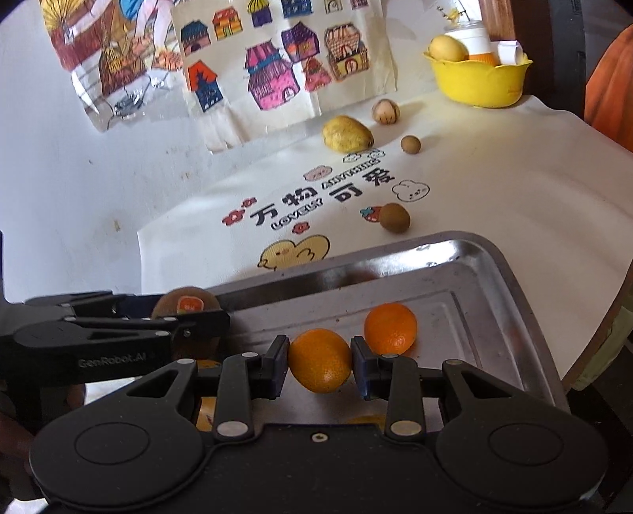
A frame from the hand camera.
> In this picture, how far from the camera is the spot at (455, 354), in inches?
6.7 inches
> how far away is the spot at (137, 316) from the camera in this shot
I need it in inches.
7.9 inches
> From the camera, how far is the spot at (203, 187), in inches?
17.8 inches
> What's the distance between the spot at (143, 335) and the spot at (137, 316), in inches?
3.9 inches
> Of the spot at (448, 55) and the spot at (143, 335), which has the smaller depth?
the spot at (143, 335)
> Please tell me whether the spot at (326, 82) or the spot at (160, 326) is farther from the camera.
the spot at (326, 82)
